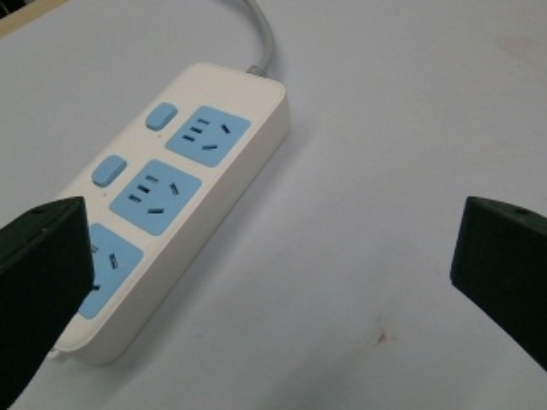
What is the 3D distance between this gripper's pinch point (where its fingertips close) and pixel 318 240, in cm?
7.3

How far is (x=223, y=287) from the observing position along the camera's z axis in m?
0.17

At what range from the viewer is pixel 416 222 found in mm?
180

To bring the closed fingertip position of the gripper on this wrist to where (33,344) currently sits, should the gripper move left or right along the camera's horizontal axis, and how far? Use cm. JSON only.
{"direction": "left", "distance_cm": 4.7}

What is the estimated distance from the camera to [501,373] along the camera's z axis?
0.14m

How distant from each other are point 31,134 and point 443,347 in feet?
0.93

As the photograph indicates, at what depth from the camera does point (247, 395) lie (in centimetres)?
14.7

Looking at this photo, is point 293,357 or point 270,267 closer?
point 293,357

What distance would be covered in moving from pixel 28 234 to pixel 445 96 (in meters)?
0.22

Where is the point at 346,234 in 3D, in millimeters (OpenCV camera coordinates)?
(34, 14, 181)

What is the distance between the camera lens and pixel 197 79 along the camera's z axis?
0.21 meters

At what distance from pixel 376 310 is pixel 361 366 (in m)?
0.02

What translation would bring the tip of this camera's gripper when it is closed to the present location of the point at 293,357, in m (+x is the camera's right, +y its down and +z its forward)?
(0.007, 0.061, 0.041)

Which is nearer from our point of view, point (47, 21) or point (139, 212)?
point (139, 212)

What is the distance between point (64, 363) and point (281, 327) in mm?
100

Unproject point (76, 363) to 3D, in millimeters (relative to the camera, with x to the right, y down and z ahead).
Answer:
(-89, 71, 160)

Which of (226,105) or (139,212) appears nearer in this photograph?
(139,212)

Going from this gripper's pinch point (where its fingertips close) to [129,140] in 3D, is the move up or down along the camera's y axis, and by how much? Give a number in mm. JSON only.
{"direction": "up", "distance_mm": 36}

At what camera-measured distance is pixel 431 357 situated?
0.15 meters

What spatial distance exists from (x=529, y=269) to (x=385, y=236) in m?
0.10

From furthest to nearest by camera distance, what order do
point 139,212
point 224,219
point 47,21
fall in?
point 47,21
point 224,219
point 139,212

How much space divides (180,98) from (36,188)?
0.365 feet

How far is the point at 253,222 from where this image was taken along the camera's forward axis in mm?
190

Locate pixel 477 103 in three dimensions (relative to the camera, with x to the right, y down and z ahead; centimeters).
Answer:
(11.4, -5.7, 21.6)

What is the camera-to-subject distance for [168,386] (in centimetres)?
15.1

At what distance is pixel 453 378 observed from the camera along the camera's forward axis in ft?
0.47

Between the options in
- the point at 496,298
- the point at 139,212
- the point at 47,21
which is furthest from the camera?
the point at 47,21
